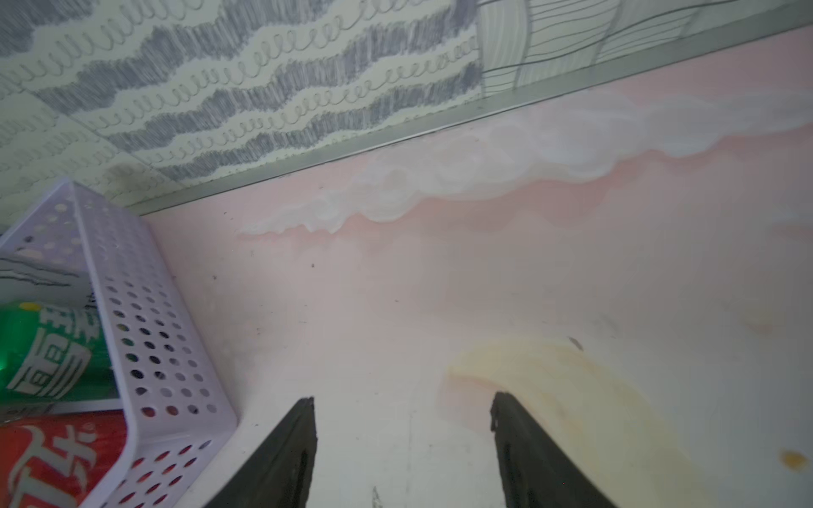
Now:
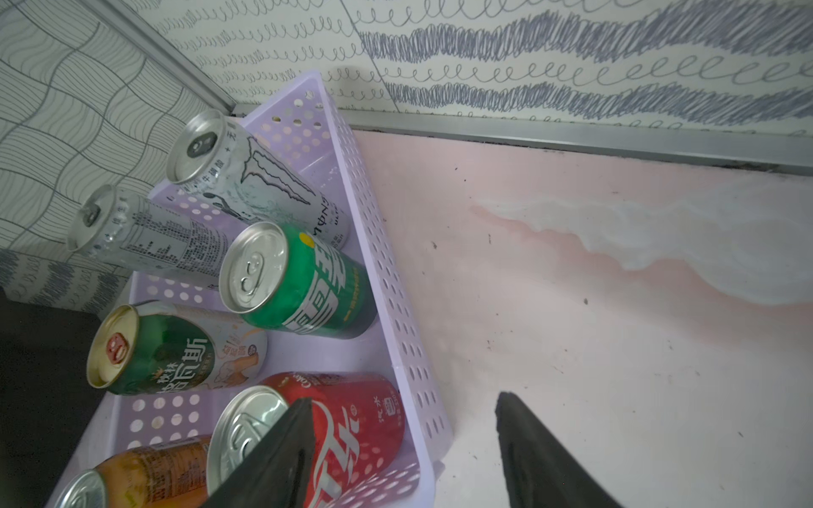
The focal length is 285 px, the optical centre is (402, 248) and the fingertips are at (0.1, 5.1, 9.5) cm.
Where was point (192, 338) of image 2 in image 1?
out of view
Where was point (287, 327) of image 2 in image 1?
[20, 391]
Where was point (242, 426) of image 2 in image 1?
out of view
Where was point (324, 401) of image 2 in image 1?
[36, 423]
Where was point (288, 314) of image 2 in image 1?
[10, 375]
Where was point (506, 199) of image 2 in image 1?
[259, 220]
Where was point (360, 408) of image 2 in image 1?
[101, 424]
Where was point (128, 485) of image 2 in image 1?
out of view
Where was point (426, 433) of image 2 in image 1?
[142, 415]
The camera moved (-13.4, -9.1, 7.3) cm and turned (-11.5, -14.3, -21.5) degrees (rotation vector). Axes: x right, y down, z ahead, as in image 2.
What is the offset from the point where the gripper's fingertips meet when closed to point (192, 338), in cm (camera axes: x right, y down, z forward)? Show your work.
In image 1: out of view, so can't triangulate
Estimated depth ≈ 22.5 cm
Right of the camera ≈ -16.7 cm
Down from the camera ≈ 6.6 cm
Offset = (right, down, depth) - fingertips = (-16.7, 6.6, 22.5) - (0.1, 5.1, 9.5) = (-16.8, 1.5, 13.0) cm
Between the fingers? no
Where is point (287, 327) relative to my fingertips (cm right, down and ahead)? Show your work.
In image 1: (20, 391)
Lens distortion: small
Corrected for the turn = (20, 391) rotated by (11.5, 14.3, 21.5) degrees = (168, 204)
Disparity in y = 204 - 327 = -123 px
Pixels from centre = 204 - 248 = -44 px
Depth = (focal length · move down - pixels from centre · move ahead) / disparity = (285 · (-9.1) - (-44) · 7.3) / (-123) = (-2593.5 - (-321.2)) / (-123) = -2272.3 / (-123) = 18.5 cm
Right of the camera ≈ -7.5 cm
Down from the camera ≈ 4.8 cm
Offset = (right, down, depth) - fingertips = (-7.5, 4.8, 18.5) - (0.1, 5.1, 9.5) = (-7.6, -0.3, 9.0) cm
Between the fingers? no
